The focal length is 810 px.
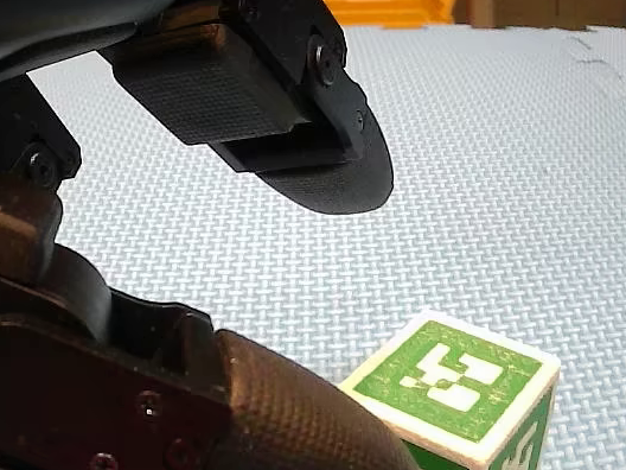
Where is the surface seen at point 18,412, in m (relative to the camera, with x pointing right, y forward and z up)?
(-0.031, 0.080, -0.019)

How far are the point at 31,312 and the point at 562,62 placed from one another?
0.375 m

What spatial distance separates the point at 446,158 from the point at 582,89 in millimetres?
111

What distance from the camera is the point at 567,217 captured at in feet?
0.855

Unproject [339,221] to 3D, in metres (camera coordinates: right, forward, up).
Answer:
(0.009, 0.270, 0.004)

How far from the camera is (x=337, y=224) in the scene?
268 millimetres

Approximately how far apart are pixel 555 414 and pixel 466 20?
147.7cm

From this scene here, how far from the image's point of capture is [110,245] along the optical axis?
26.6 cm

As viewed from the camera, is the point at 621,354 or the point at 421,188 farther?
the point at 421,188

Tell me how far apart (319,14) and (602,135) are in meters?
0.221

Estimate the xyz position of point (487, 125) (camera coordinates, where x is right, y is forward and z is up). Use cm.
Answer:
(7.4, 33.0, 4.6)

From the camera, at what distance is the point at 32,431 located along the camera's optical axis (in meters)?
0.081

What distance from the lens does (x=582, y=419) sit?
0.178m

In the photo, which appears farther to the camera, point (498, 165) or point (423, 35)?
point (423, 35)

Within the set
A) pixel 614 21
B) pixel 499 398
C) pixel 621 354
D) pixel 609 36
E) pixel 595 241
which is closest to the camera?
pixel 499 398

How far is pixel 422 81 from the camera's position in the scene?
0.383 metres

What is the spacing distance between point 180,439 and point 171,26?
0.193 ft

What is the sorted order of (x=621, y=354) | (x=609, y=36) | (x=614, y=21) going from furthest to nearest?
(x=614, y=21) > (x=609, y=36) > (x=621, y=354)

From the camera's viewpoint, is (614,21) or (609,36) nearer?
(609,36)

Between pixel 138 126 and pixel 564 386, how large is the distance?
0.766 feet

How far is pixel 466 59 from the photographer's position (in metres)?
0.411

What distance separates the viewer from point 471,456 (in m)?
0.133

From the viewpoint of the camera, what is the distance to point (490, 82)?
1.238 ft
